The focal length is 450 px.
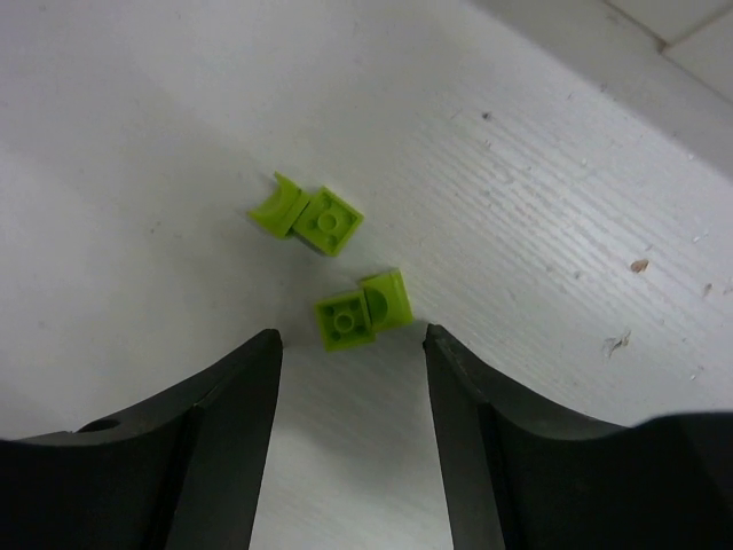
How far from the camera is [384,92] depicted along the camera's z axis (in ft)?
0.470

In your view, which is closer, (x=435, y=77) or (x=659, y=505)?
(x=659, y=505)

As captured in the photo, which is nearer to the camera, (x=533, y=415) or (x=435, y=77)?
(x=533, y=415)

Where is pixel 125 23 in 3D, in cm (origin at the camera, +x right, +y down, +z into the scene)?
(-7.7, -8.1, 14.2)

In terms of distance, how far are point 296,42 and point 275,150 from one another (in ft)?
0.112

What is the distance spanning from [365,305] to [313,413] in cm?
4.4

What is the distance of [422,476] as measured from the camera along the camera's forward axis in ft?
0.520

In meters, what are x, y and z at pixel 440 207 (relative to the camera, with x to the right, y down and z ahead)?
(0.023, -0.023, 0.147)

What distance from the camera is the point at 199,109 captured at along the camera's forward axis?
14.5cm

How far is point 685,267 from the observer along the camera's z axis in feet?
0.486

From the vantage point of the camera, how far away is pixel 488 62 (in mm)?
142

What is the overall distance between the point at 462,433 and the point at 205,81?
12.9cm

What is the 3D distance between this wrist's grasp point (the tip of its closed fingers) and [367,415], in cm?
2.9

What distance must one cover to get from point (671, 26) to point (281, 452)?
7.08 inches

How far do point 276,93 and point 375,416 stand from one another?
112 millimetres

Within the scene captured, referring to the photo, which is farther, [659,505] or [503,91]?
[503,91]

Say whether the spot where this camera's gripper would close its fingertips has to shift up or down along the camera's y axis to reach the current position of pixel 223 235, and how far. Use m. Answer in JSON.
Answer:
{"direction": "up", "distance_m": 0.033}

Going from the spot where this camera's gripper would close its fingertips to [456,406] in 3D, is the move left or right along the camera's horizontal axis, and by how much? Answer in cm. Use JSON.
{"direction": "right", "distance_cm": 2.5}

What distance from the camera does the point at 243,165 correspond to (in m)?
0.147

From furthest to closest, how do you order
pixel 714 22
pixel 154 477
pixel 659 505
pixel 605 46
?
pixel 605 46, pixel 714 22, pixel 154 477, pixel 659 505

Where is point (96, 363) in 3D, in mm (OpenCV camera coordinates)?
(-94, 30, 156)

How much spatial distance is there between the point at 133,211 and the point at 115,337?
4.4cm

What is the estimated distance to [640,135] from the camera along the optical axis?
143 mm

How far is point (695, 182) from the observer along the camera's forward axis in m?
0.145

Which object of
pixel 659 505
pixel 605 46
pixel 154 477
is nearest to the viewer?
pixel 659 505

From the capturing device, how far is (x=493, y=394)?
0.289ft

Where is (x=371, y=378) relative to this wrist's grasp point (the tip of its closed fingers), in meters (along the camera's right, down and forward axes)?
(0.006, 0.015, 0.005)
